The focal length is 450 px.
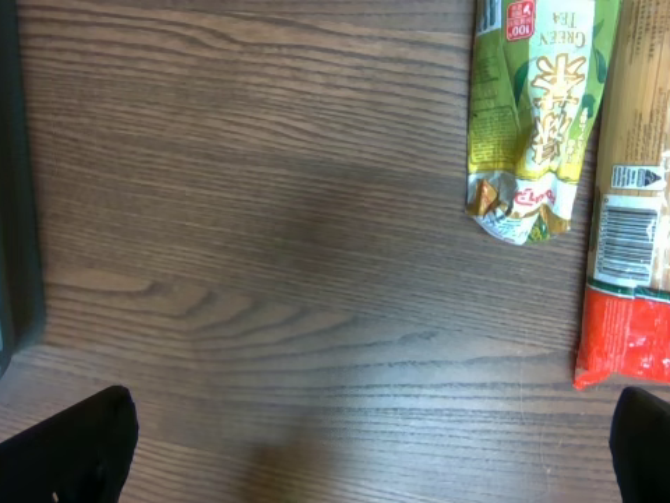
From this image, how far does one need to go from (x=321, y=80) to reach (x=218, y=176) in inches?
3.32

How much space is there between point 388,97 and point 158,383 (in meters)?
0.247

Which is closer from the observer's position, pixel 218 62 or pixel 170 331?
pixel 218 62

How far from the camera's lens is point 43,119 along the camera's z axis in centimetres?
29.5

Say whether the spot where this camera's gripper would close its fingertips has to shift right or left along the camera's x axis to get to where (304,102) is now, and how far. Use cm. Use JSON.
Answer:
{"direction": "left", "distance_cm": 2.2}

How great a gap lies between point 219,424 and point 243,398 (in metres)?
0.029

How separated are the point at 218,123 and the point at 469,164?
0.147m

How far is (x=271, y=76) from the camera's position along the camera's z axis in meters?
0.258

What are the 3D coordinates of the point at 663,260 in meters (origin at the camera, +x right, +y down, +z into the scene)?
(0.153, 0.004, 0.199)

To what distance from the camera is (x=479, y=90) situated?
22.3cm

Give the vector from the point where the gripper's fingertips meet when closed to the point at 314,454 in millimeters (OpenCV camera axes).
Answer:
(-19, 106, 218)

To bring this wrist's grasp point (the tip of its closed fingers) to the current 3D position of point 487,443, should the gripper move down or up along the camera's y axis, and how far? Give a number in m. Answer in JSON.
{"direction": "down", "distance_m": 0.089}

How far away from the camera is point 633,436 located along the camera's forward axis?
78 mm

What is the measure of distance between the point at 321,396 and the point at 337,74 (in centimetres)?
19.9

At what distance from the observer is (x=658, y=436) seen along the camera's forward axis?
0.072 m

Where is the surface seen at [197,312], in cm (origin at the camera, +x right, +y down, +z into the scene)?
(-9.0, 4.0, 30.5)

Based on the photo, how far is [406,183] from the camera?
25.6 centimetres

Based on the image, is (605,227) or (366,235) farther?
(366,235)

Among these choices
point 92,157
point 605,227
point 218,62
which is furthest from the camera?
point 92,157

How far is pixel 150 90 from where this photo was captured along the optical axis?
10.85 inches

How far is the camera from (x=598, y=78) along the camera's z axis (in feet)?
0.607

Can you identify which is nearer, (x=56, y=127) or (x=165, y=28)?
(x=165, y=28)

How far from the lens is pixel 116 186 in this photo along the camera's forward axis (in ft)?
0.969

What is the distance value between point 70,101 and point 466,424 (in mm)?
319

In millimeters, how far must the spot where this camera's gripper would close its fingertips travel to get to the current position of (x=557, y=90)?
161

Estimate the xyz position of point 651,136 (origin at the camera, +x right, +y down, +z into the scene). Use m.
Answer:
(0.142, -0.052, 0.192)

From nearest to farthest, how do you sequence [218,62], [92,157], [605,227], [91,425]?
[91,425]
[605,227]
[218,62]
[92,157]
